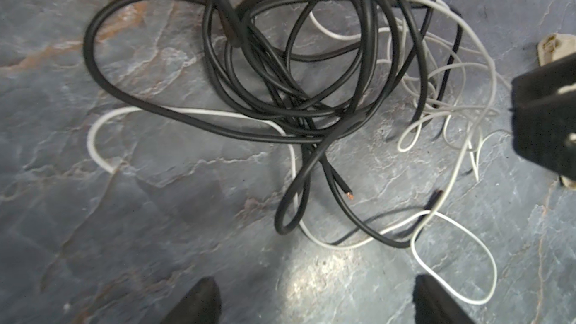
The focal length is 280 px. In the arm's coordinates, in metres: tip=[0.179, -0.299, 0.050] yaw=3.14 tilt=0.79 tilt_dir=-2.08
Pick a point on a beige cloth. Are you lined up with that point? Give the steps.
Beige cloth: pixel (558, 44)
Spot straight below the gripper: (270, 270)
Gap right in the image ≈ 0.255 m
Gap up in the image ≈ 0.152 m
Image right, in the arm's axes = (cos(yaw), sin(yaw)) = (cos(3.14), sin(3.14)) = (-1.000, 0.002)
Image up, in the arm's axes = (-sin(yaw), cos(yaw)) = (-0.002, -1.000)
Move = gap right * image right + gap up * image up = 0.255 * (-1.000, 0.002) + 0.152 * (-0.002, -1.000) = (-0.255, -0.151) m
Target = tip + move = (0.179, -0.299) + (-0.255, -0.151) = (-0.076, -0.450) m
Length of the move = sqrt((-0.255)^2 + (-0.151)^2) = 0.296 m
Lined up (within 0.02 m)? 0.296 >= 0.02, so no
